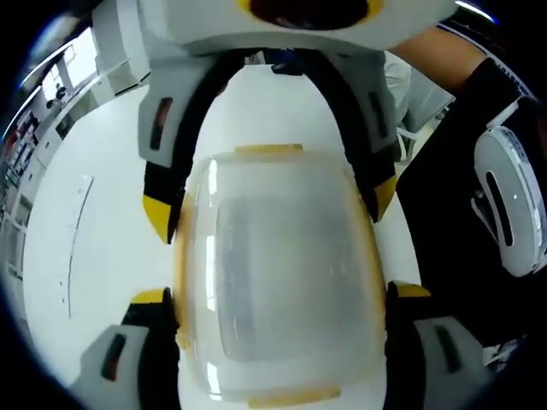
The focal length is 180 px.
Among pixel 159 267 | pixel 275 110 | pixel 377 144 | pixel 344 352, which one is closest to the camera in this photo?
pixel 377 144

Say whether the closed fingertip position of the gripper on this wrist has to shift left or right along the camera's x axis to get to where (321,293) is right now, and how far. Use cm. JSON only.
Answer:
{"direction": "right", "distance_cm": 4.8}

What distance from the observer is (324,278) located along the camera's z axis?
0.572 ft

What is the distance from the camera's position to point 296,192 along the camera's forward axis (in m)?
0.222

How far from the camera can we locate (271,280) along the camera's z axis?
0.172m

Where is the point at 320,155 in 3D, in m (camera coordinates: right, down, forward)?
(0.062, -0.073, 0.255)

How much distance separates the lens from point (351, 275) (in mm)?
176

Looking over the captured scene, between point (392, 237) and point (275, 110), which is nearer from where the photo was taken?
point (392, 237)

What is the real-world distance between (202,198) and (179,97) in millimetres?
159

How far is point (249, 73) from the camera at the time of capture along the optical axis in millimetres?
405

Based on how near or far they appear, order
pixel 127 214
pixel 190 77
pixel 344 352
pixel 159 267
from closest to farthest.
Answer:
1. pixel 190 77
2. pixel 344 352
3. pixel 159 267
4. pixel 127 214

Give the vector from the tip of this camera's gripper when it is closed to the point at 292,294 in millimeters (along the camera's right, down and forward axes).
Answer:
(17, 39, 41)

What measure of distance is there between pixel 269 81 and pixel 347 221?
0.388 meters

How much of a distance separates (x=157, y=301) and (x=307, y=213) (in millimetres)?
175

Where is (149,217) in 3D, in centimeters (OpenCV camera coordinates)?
(-8.8, 0.8, 10.1)

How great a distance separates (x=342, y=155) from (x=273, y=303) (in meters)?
0.225

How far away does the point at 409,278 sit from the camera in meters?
0.172

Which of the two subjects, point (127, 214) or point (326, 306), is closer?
point (326, 306)

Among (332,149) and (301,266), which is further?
(332,149)

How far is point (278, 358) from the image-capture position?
13.1cm

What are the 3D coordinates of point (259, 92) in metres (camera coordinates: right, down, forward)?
(-0.041, -0.249, 0.344)

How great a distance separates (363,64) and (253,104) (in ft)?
0.981

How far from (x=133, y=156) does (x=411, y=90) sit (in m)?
0.979

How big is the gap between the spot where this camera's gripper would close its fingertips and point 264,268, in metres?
0.056

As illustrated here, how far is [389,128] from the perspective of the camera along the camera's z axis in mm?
87

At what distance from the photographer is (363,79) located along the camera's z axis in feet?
0.221

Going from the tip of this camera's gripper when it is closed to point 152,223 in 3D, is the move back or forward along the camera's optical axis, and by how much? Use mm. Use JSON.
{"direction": "back", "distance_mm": 20}
